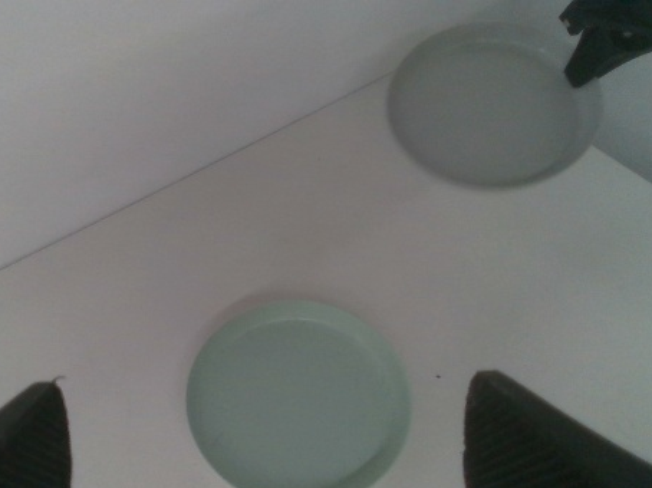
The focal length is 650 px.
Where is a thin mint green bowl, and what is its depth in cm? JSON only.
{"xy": [300, 404], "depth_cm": 56.3}
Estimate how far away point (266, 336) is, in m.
0.609
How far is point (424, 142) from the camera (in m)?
0.587
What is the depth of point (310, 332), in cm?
61.0
